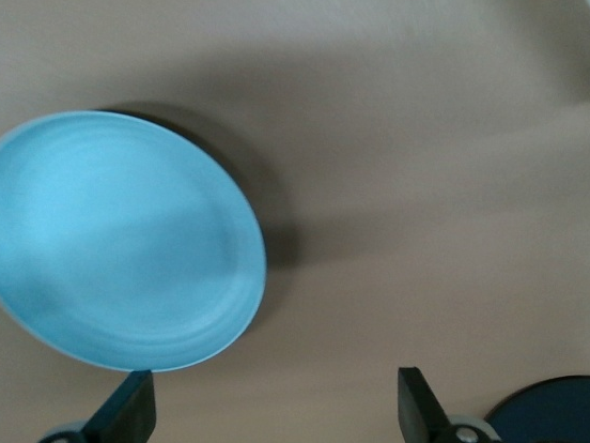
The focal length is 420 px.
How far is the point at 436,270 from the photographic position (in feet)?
0.98

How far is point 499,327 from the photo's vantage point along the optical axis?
31.9 centimetres

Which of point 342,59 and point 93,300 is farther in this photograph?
point 93,300

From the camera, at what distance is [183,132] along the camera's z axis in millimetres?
268

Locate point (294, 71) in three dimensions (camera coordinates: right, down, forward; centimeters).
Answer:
(0.0, -9.0, 24.9)

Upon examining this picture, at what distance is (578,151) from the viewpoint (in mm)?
260

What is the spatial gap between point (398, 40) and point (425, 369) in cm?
25.4

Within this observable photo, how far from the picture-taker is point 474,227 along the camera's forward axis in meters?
0.28

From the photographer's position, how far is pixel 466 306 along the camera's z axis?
0.31 metres

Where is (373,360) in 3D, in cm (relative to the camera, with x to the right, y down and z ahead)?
(6.5, 11.4, 33.7)

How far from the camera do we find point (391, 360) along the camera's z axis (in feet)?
1.10

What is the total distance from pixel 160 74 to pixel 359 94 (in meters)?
0.12

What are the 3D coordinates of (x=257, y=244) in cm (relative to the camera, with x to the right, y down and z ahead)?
(-2.6, 1.6, 28.4)

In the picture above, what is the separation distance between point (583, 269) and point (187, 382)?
1.067ft

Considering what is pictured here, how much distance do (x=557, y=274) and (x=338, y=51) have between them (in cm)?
22.5

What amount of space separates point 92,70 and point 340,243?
19.4 centimetres

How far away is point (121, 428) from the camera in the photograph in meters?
0.12

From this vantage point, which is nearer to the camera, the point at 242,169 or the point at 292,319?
the point at 242,169

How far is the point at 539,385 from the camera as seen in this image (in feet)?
1.11

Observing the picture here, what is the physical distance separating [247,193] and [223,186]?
18mm

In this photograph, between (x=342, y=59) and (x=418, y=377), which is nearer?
(x=418, y=377)

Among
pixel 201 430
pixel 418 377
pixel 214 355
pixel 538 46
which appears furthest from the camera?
pixel 201 430

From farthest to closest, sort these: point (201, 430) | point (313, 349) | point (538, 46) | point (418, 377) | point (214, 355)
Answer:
1. point (201, 430)
2. point (313, 349)
3. point (214, 355)
4. point (538, 46)
5. point (418, 377)
